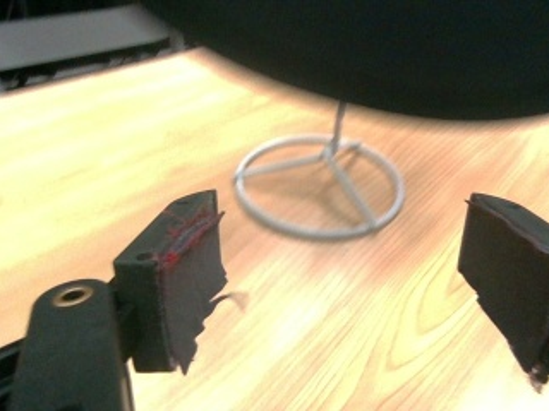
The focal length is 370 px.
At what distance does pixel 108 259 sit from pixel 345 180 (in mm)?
185

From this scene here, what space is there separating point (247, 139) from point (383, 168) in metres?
0.131

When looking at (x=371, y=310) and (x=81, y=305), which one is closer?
(x=81, y=305)

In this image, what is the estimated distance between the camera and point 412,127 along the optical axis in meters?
0.387

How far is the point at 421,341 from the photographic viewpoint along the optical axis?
19.6 cm

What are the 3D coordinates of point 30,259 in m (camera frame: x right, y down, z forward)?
(-0.151, 0.034, 0.244)

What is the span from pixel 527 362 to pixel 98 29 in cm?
186.2

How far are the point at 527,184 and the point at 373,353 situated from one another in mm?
228

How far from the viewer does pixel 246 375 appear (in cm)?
18.5

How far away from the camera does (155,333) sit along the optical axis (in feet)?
0.238

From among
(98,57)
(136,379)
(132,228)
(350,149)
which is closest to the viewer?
(136,379)

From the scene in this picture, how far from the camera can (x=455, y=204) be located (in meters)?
0.287

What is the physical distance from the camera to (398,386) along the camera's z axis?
178mm

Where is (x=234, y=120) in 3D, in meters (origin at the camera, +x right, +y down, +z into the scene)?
(-0.041, -0.088, 0.392)

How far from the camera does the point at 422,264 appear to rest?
0.238 meters

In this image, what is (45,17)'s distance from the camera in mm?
1460

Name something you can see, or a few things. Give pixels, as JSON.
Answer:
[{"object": "black cap", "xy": [424, 52]}]

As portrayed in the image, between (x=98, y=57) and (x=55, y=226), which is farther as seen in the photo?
(x=98, y=57)
